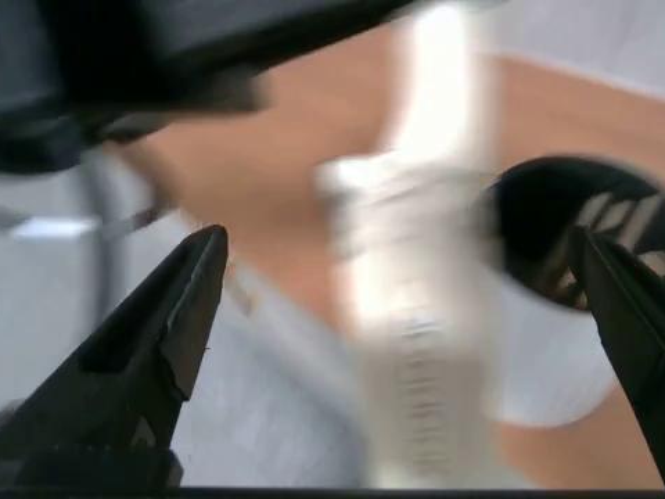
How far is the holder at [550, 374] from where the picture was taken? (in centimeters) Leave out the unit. 32.2
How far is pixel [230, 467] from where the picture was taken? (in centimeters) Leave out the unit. 123.5
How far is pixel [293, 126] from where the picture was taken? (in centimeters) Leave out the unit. 80.1
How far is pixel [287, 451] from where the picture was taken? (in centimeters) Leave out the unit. 122.2
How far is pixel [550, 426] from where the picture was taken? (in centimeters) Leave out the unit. 39.9
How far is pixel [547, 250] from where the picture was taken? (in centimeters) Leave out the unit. 30.6
